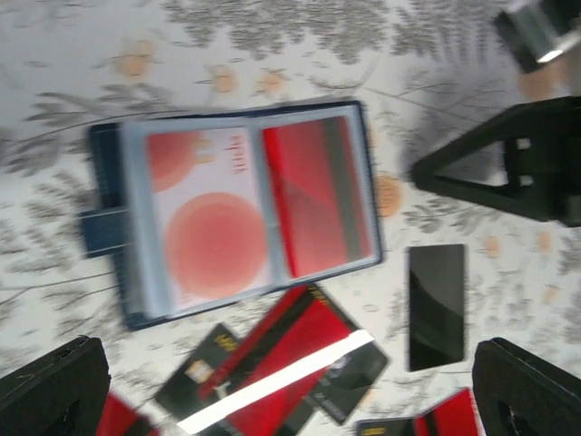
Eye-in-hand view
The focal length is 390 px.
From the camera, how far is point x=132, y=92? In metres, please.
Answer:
Roughly 0.198 m from the viewpoint.
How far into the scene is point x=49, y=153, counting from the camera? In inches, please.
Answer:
It's 7.3 in away.
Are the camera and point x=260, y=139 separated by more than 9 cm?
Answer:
Yes.
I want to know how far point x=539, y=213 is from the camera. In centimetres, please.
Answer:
Estimated at 22.2 cm.
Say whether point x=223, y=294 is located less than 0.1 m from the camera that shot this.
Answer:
No.
